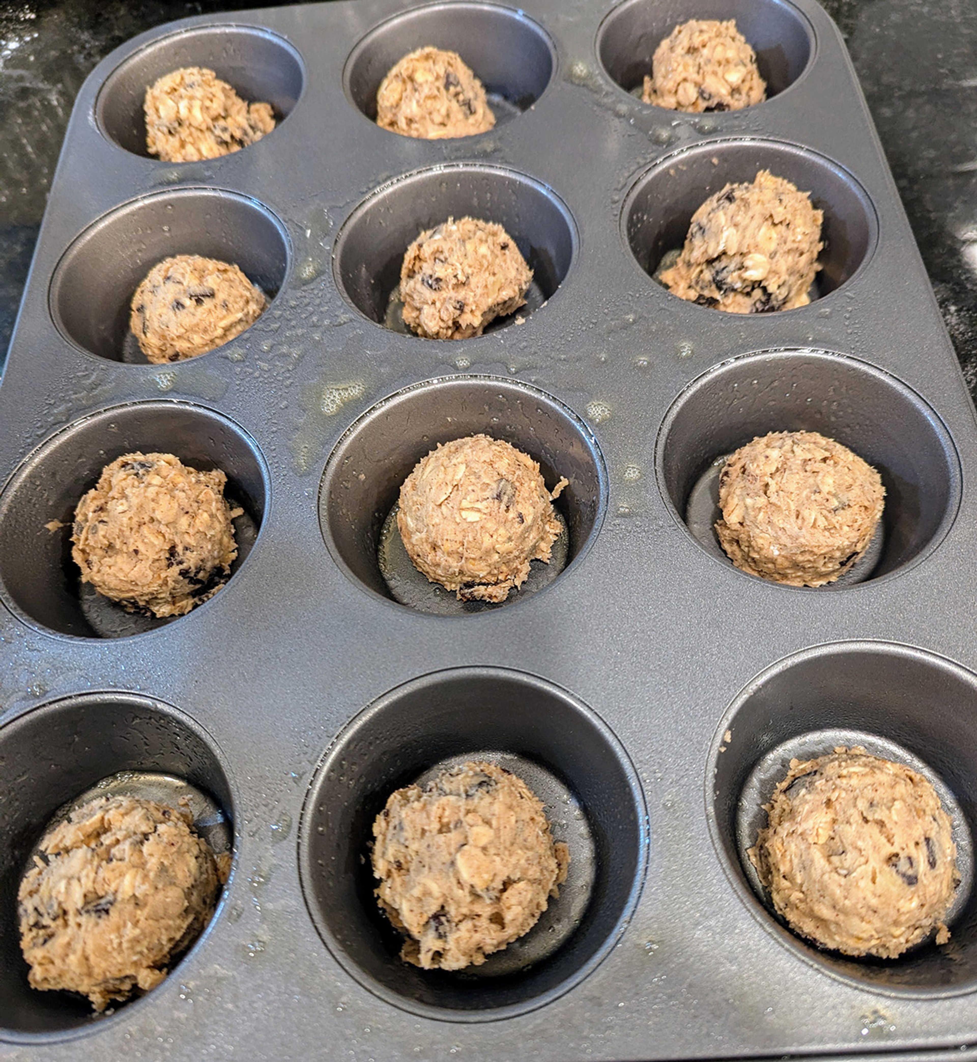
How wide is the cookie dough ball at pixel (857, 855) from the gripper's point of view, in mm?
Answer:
44 millimetres
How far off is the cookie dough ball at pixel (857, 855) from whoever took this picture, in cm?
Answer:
19.5 centimetres
